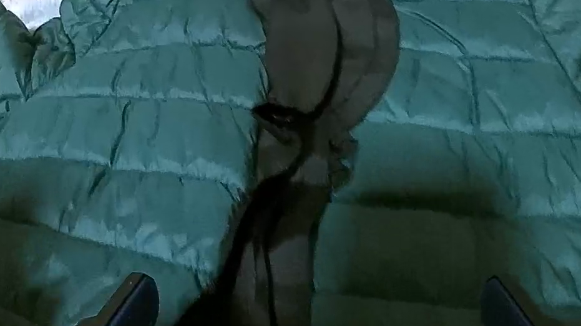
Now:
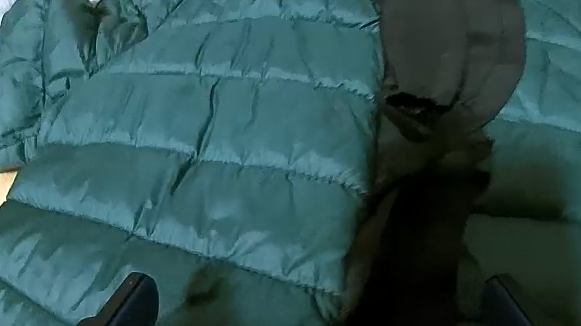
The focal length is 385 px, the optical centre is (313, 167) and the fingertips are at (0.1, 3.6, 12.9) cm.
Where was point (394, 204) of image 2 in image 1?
[262, 196]
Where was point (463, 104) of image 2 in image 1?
[333, 110]
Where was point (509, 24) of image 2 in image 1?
[383, 37]
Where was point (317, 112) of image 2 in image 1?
[207, 124]
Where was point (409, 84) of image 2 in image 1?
[284, 96]
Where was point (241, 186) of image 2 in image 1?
[142, 188]
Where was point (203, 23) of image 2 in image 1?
[121, 50]
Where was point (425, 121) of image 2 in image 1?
[294, 127]
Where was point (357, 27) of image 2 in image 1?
[247, 49]
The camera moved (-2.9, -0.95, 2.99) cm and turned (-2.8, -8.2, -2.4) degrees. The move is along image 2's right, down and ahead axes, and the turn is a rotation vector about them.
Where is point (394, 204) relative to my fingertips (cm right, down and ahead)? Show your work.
In image 1: (262, 196)
Lens distortion: small
Without the rotation = (262, 196) rotated by (2.8, 8.2, 2.4) degrees = (317, 176)
Parallax in x = 317 - 394 = -77 px
Pixels from centre = 317 - 313 = 4 px
Depth = (focal length * move right - pixels from centre * move ahead) / parallax = (385 * (-2.9) - 4 * 2.99) / (-77) = (-1116.5 - 11.96) / (-77) = -1128.46 / (-77) = 14.7 cm
Right of the camera = (x - centre x) * depth / focal length = (394 - 313) * 14.7 / 385 = 3.1 cm
Down from the camera = (y - centre y) * depth / focal length = (204 - 167) * 14.7 / 385 = 1.4 cm
Offset = (right, down, depth) - fingertips = (3.1, 1.4, 14.7) - (0.1, 3.6, 12.9) = (3.0, -2.2, 1.8) cm
Between the fingers? no
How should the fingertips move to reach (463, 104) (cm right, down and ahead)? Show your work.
In image 1: (333, 110)
Lens distortion: too large to triangulate
Depth ~ 16.3 cm
Right of the camera ~ 6.8 cm
Down from the camera ~ -2.8 cm
Offset = (right, down, depth) - fingertips = (6.8, -2.8, 16.3) - (0.1, 3.6, 12.9) = (6.7, -6.4, 3.4) cm
Between the fingers? no
